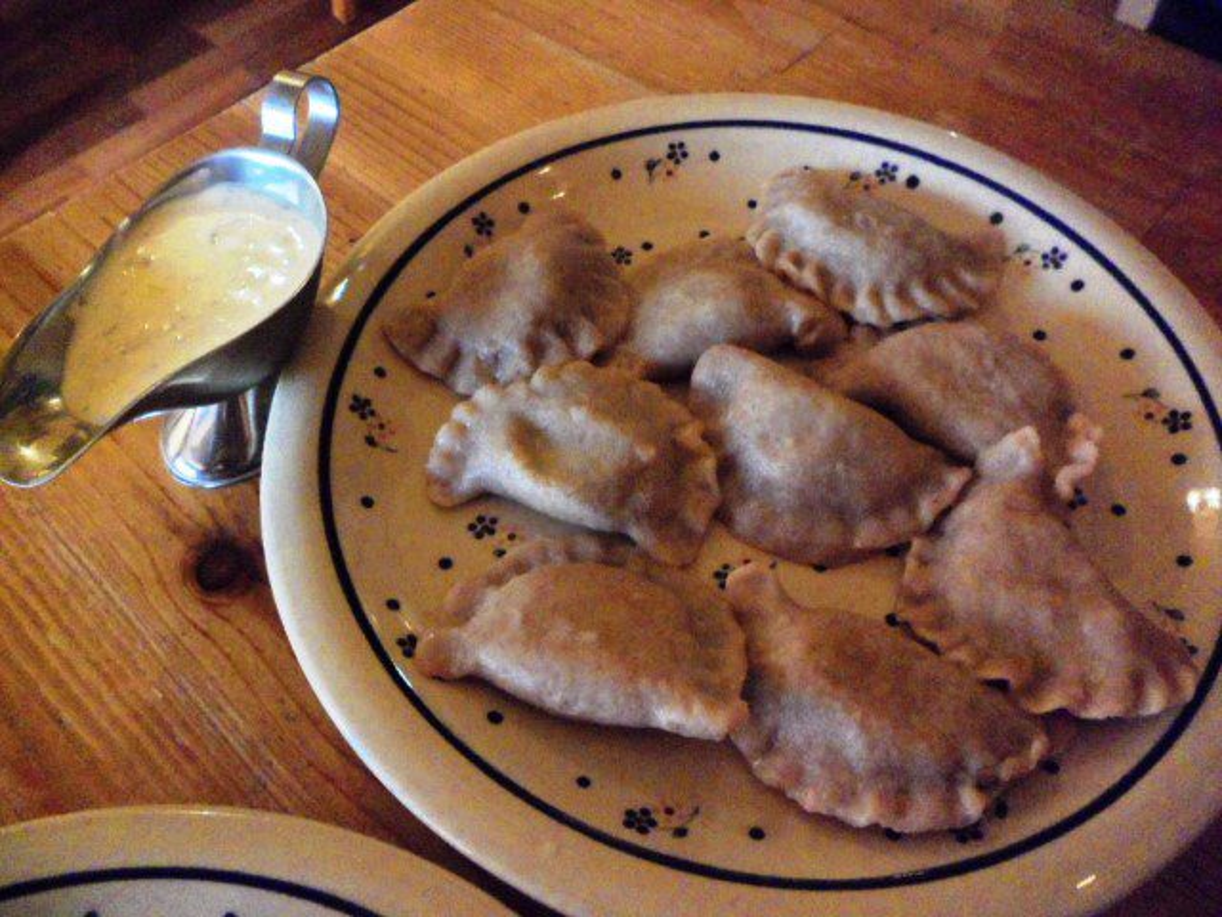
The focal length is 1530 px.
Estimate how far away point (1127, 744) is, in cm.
43.4
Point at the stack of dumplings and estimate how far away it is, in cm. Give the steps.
Pixel: (785, 495)
Endpoints: (413, 306), (1163, 707)
Size in pixels = sqrt((1163 - 413)**2 + (707 - 306)**2) = 850 px
Physical size ~ 26.9 cm
Distance from the camera = focal length * physical size / size in pixels = 1530 * 26.9 / 850 = 48.4 cm
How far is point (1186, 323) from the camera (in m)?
0.515
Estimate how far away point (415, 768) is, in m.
0.414
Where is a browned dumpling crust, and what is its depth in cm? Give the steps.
Pixel: (871, 717)
Endpoints: (726, 591), (1001, 786)
Size in pixels = sqrt((1001 - 726)**2 + (786 - 591)**2) = 337 px
Physical size ~ 9.5 cm
Distance from the camera = focal length * physical size / size in pixels = 1530 * 9.5 / 337 = 43.1 cm
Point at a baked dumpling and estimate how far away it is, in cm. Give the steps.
Pixel: (596, 640)
Endpoints: (443, 610), (745, 671)
Size in pixels = sqrt((745 - 443)**2 + (671 - 610)**2) = 308 px
Physical size ~ 8.8 cm
Distance from the camera = focal length * physical size / size in pixels = 1530 * 8.8 / 308 = 43.7 cm
